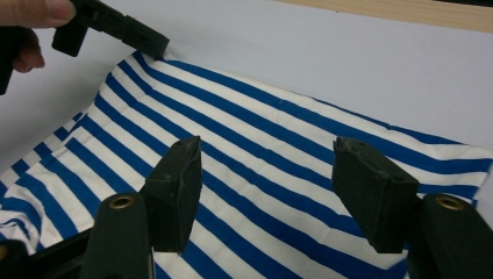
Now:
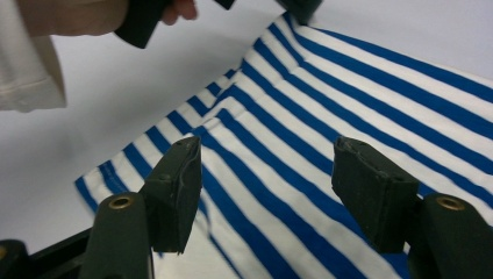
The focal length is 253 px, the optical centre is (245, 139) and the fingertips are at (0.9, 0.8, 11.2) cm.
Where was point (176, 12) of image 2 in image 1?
[24, 62]
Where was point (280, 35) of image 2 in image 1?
[130, 70]
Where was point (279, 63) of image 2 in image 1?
[128, 93]
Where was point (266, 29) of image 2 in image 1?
[117, 65]
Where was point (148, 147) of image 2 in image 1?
[11, 179]
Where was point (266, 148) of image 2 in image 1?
[106, 166]
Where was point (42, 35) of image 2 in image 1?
out of view
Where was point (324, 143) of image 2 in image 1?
[153, 155]
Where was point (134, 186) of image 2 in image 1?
out of view
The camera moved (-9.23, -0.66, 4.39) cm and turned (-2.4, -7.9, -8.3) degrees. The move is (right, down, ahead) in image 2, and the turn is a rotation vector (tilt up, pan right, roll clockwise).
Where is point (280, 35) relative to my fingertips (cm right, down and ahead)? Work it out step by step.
Match in image 1: (130, 70)
Lens distortion: small
With the camera's turn undone = (130, 70) rotated by (2.4, 7.9, 8.3) degrees = (180, 49)
Parallax in x = 180 − 280 = -100 px
Pixels from centre = 180 − 245 = -65 px
Depth = (focal length × move right − pixels from centre × move ahead) ÷ parallax = (253 × (-9.23) − (-65) × 4.39) ÷ (-100) = (-2335.19 − (-285.35)) ÷ (-100) = -2049.84 ÷ (-100) = 20.5 cm
Right of the camera = (x − centre x) × depth ÷ focal length = (280 − 245) × 20.5 ÷ 253 = 2.8 cm
Down from the camera = (y − centre y) × depth ÷ focal length = (35 − 139) × 20.5 ÷ 253 = -8.4 cm
From the fingertips = (right, down, depth) − fingertips = (2.8, -8.4, 20.5) − (0.9, 0.8, 11.2) = (1.9, -9.2, 9.3) cm
Between the fingers? no
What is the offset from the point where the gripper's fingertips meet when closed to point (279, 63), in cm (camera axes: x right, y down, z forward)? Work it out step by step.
Match in image 1: (128, 93)
Lens distortion: small
With the camera's turn undone = (128, 93) rotated by (2.4, 7.9, 8.3) degrees = (175, 71)
Parallax in x = 175 − 279 = -104 px
Pixels from centre = 175 − 245 = -70 px
Depth = (focal length × move right − pixels from centre × move ahead) ÷ parallax = (253 × (-9.23) − (-70) × 4.39) ÷ (-104) = (-2335.19 − (-307.3)) ÷ (-104) = -2027.89 ÷ (-104) = 19.5 cm
Right of the camera = (x − centre x) × depth ÷ focal length = (279 − 245) × 19.5 ÷ 253 = 2.6 cm
Down from the camera = (y − centre y) × depth ÷ focal length = (63 − 139) × 19.5 ÷ 253 = -5.9 cm
From the fingertips = (right, down, depth) − fingertips = (2.6, -5.9, 19.5) − (0.9, 0.8, 11.2) = (1.7, -6.7, 8.3) cm
Between the fingers? no
